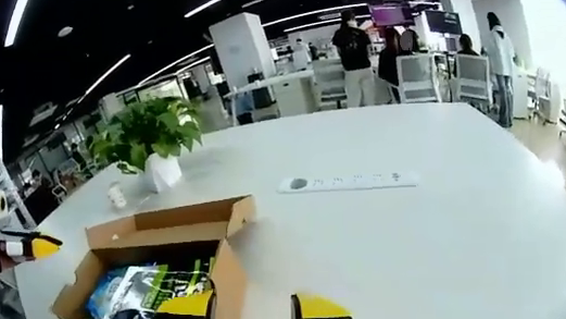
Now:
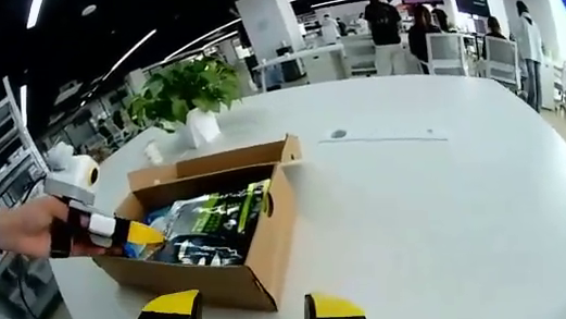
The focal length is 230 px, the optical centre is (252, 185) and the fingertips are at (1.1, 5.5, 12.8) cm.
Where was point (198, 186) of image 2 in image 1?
[151, 251]
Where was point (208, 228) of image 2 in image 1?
[156, 304]
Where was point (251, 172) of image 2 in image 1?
[197, 246]
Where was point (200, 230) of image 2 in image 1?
[149, 305]
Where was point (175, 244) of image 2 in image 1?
[127, 316]
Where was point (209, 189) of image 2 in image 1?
[160, 258]
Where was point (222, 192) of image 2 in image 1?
[170, 264]
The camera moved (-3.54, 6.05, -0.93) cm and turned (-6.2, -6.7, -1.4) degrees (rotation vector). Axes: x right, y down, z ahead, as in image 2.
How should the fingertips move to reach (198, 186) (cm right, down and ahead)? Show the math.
Match in image 1: (151, 251)
Lens distortion: too large to triangulate
Estimated depth ~ 34.6 cm
Right of the camera ~ -8.3 cm
Down from the camera ~ 0.1 cm
From the fingertips = (right, down, depth) - fingertips = (-8.3, 0.1, 34.6) - (1.1, 5.5, 12.8) = (-9.4, -5.4, 21.8) cm
Between the fingers? no
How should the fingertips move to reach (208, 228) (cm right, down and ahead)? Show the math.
Match in image 1: (156, 304)
Lens distortion: too large to triangulate
Estimated depth ~ 26.0 cm
Right of the camera ~ -5.2 cm
Down from the camera ~ 4.9 cm
From the fingertips = (right, down, depth) - fingertips = (-5.2, 4.9, 26.0) - (1.1, 5.5, 12.8) = (-6.3, -0.6, 13.2) cm
Between the fingers? no
